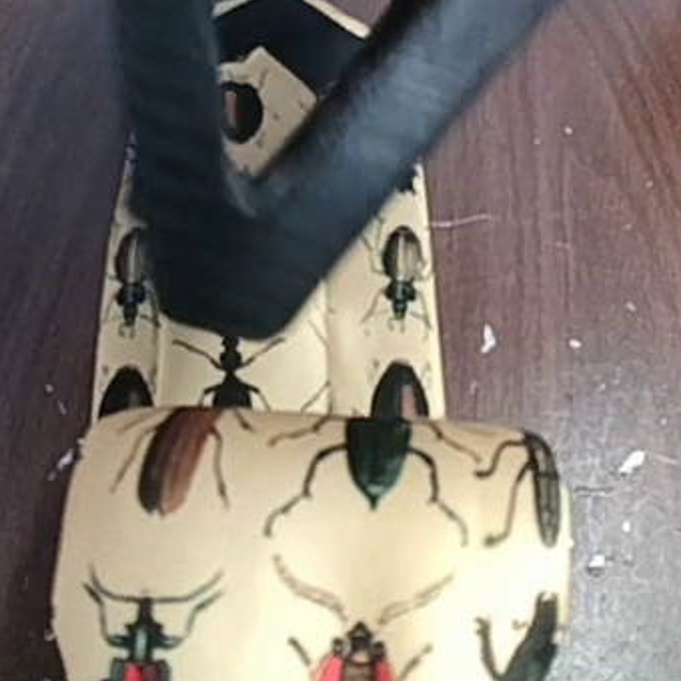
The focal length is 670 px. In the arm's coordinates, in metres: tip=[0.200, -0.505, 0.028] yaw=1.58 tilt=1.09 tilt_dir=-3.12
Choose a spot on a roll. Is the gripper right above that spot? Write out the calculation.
Roll: at (315, 561)
Going straight down, the gripper lands at: (308, 610)
Gap right in the picture ≈ 0.001 m
Gap up in the picture ≈ -0.001 m
Picture right, in the arm's axes = (cos(yaw), sin(yaw)) = (cos(1.58), sin(1.58)) = (-0.009, 1.000)
Picture up, in the arm's axes = (-sin(yaw), cos(yaw)) = (-1.000, -0.009)
Move = gap right × picture right + gap up × picture up = 0.001 × (-0.009, 1.000) + (-0.001) × (-1.000, -0.009) = (0.001, 0.001) m
Target = tip + move = (0.200, -0.505) + (0.001, 0.001) = (0.201, -0.504) m
Distance to move = √(0.001² + 0.001²) = 0.001 m
Lined up (within 0.02 m)? 0.001 < 0.02, so yes
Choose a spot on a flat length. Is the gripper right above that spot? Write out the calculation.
Flat length: at (255, 361)
Going straight down, the gripper lands at: (308, 610)
Gap right in the picture ≈ -0.011 m
Gap up in the picture ≈ 0.047 m
Picture right, in the arm's axes = (cos(yaw), sin(yaw)) = (cos(1.58), sin(1.58)) = (-0.009, 1.000)
Picture up, in the arm's axes = (-sin(yaw), cos(yaw)) = (-1.000, -0.009)
Move = gap right × picture right + gap up × picture up = -0.011 × (-0.009, 1.000) + 0.047 × (-1.000, -0.009) = (-0.047, -0.011) m
Target = tip + move = (0.200, -0.505) + (-0.047, -0.011) = (0.153, -0.516) m
Distance to move = √((-0.047)² + (-0.011)²) = 0.048 m
Lined up (within 0.02 m)? 0.048 ≥ 0.02, so no
